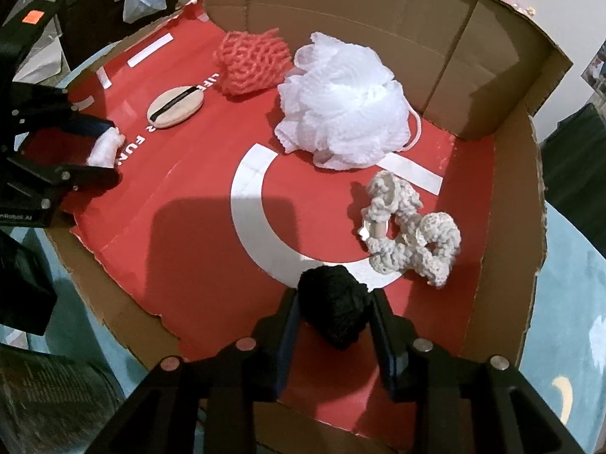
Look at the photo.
1. If the red pompom located at column 250, row 61 were perfectly sharp in this shot, would any blur on the black pompom located at column 333, row 306 come from it being behind the focus or in front of the focus?
in front of the focus
2. To shift a zoomed-in viewing window from the red pompom located at column 250, row 61 over to the cream crocheted scrunchie located at column 408, row 232, would the window move right or left?
right
3. If a sheet slid horizontally across the camera's lens and covered the red pompom located at column 250, row 61 before the cream crocheted scrunchie located at column 408, row 232, which side did it come in from, right or left?
left
4. Would the red pompom located at column 250, row 61 need a longer hook than the black pompom located at column 333, row 306 to pull it in to the camera?
yes
